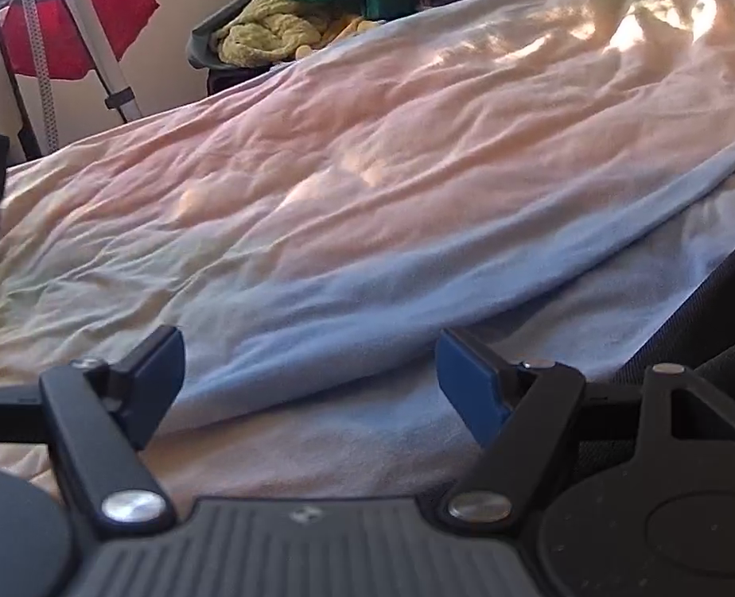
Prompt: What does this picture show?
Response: A black gripper with blue finger pads is in front of rumpled, pastel-coloured fabric, with a heap of yellowish cloth and something red in the background.

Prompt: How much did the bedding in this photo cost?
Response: The photo can't tell me what the bedding cost.

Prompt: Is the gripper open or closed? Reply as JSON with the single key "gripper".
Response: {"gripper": "open"}

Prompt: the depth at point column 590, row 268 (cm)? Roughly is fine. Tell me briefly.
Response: It's roughly 27 cm from the lens.

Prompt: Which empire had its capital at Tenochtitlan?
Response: The Aztec Empire

